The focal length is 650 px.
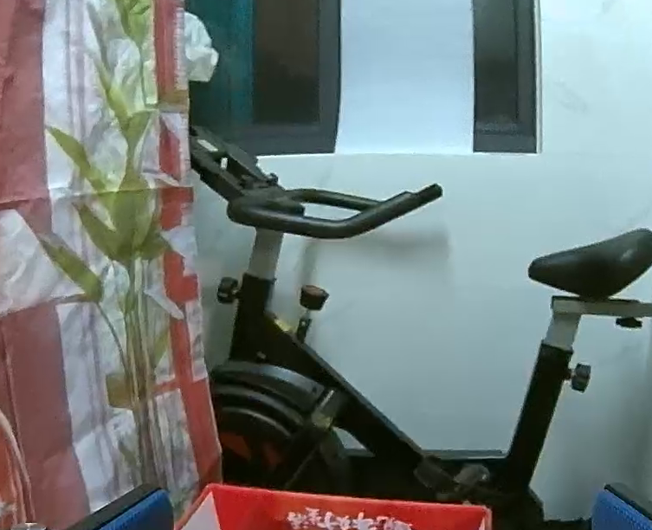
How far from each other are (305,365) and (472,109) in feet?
2.350

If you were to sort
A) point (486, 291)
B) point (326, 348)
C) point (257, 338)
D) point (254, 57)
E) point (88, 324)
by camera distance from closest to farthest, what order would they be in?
point (88, 324)
point (257, 338)
point (486, 291)
point (326, 348)
point (254, 57)

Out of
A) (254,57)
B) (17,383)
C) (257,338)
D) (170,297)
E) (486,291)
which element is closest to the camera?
(17,383)

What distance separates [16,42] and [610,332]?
1.257 meters

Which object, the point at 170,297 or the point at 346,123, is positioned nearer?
the point at 170,297

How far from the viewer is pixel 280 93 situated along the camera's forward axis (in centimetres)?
162.3

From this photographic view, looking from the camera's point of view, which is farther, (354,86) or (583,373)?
(354,86)

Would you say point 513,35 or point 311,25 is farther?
point 311,25

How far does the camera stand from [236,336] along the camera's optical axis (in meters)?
1.248

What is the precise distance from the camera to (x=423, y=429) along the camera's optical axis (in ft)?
4.754

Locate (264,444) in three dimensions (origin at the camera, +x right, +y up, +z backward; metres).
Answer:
(-0.126, -0.353, -1.247)

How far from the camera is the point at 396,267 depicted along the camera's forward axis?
4.687 feet

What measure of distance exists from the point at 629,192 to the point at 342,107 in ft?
2.302

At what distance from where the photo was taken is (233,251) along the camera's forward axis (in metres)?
1.455

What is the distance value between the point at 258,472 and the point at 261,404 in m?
0.148

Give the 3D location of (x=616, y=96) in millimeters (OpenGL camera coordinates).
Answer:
(607, 373, -1248)

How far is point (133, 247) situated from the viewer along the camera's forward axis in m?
0.941

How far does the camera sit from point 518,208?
4.408ft

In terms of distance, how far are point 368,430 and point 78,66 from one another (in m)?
0.829

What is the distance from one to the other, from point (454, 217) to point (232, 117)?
659mm

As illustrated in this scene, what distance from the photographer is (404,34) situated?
148.9cm

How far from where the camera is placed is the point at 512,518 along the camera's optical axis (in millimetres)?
1146

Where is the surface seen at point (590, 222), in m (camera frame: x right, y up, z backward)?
(0.560, 0.100, -1.303)
